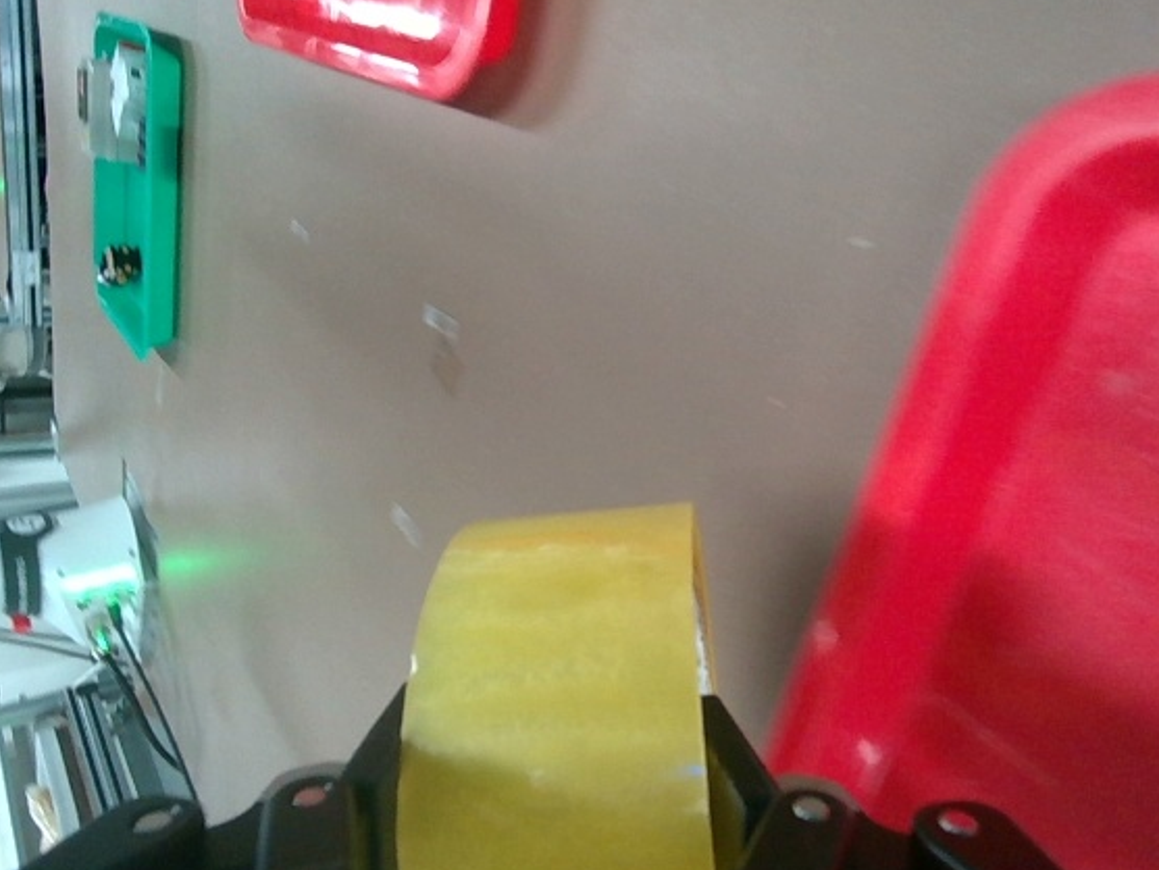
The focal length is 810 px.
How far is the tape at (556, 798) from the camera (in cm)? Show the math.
Real size ≈ 5.1 cm
Edge pixels: (405, 717), (698, 708)
Apparent size = sqrt((698 - 405)^2 + (717 - 708)^2) = 293 px
Distance from the camera = focal length * real size / apparent size = 810 * 5.1 / 293 = 14.1 cm
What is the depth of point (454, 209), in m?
0.42
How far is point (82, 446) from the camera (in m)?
1.35
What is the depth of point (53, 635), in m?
1.04
